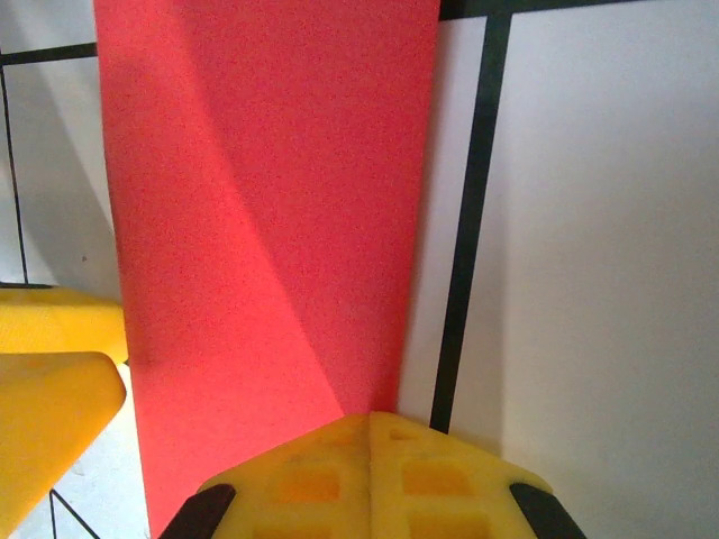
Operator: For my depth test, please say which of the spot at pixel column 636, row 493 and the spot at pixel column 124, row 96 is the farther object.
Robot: spot at pixel column 124, row 96
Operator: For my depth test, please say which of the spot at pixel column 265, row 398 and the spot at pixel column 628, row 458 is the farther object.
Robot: spot at pixel column 265, row 398
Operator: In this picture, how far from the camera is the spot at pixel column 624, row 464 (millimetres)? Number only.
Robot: 67
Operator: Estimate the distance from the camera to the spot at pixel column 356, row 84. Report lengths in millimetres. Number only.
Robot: 79
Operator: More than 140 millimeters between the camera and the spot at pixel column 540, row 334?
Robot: no
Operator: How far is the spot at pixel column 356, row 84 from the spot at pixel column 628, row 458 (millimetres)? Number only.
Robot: 75
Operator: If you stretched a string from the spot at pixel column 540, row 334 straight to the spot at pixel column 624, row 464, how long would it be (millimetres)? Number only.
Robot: 23
